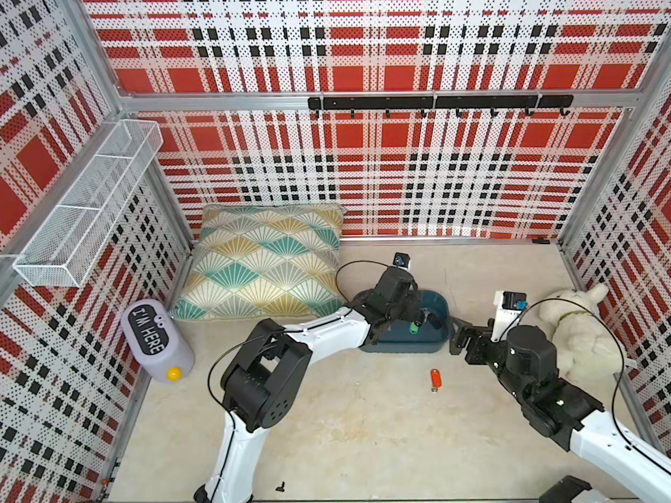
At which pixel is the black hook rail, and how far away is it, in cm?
(529, 102), 90.1 cm
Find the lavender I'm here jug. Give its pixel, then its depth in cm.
(162, 350), 87.6 cm
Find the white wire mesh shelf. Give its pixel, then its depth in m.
(62, 247), 0.703 m
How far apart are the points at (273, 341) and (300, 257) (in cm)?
42.7
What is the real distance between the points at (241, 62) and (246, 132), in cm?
17.2
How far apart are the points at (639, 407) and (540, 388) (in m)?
0.55
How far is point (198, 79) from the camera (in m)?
0.89
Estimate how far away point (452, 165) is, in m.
1.09
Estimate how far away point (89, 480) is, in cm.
82.6
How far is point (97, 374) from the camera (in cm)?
86.0
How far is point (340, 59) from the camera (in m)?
0.86
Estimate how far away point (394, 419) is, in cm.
90.1
